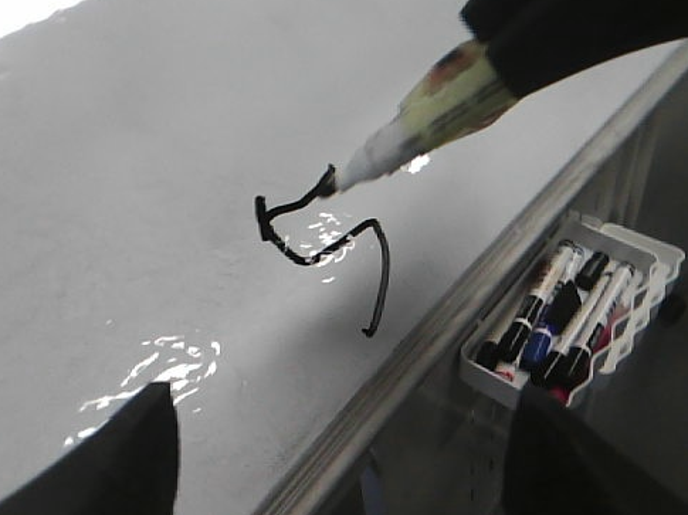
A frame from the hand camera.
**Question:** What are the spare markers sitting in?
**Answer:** A small white basket.

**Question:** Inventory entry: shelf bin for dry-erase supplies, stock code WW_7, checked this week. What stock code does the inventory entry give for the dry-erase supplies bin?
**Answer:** The stock code is WW_7.

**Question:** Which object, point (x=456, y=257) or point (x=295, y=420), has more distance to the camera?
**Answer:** Point (x=456, y=257)

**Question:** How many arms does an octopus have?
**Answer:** An octopus has eight arms.

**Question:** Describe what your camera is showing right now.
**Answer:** A marker is held against a glossy whiteboard with a black squiggle on it, and a basket of more markers sits off to the right beyond the board's edge.

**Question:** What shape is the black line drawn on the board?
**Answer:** It is a bent, zigzag-like squiggle, a bit like a number 5 or a letter S.

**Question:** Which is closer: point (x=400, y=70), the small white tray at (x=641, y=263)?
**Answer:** Point (x=400, y=70)

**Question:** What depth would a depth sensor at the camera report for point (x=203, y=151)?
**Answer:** ~307 mm

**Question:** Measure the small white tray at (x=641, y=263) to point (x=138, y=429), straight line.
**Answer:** ~579 mm

